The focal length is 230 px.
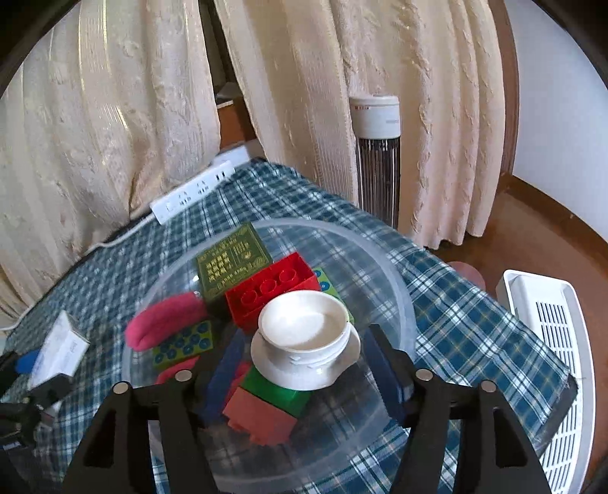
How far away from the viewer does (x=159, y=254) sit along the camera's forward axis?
29.8cm

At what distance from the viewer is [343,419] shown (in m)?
0.120

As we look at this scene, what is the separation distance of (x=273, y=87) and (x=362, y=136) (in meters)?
0.227

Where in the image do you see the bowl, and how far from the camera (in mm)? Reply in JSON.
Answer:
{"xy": [399, 289], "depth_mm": 143}

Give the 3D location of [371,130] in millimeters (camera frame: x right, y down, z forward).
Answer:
(140, -294, 426)

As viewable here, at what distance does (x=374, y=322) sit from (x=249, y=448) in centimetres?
12.5

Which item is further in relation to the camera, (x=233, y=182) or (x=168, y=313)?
(x=233, y=182)

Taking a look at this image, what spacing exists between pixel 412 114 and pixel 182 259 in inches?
27.95

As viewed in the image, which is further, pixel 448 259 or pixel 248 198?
pixel 448 259

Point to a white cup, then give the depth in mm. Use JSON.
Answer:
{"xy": [304, 323], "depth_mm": 123}

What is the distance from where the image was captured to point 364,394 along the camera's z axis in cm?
12.9

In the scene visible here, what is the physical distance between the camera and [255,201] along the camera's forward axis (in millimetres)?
339

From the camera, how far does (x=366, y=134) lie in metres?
0.436

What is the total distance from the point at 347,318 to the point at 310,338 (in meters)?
0.022

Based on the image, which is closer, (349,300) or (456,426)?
(456,426)

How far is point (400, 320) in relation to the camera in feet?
0.418

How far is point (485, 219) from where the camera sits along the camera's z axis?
100.6cm

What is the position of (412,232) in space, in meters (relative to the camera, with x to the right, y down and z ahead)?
(0.406, -0.136, 0.827)

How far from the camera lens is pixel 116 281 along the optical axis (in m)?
0.280
